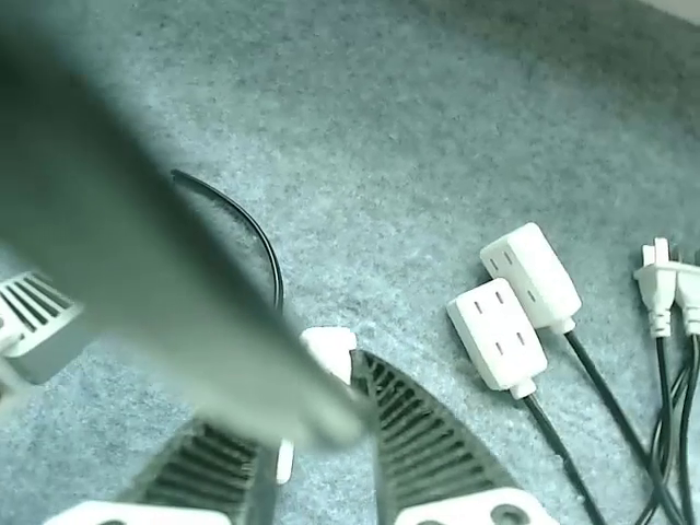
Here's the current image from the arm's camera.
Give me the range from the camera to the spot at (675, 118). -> 317 mm
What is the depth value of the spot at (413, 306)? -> 258 mm
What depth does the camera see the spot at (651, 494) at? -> 231 mm
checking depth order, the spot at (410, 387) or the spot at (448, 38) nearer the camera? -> the spot at (410, 387)
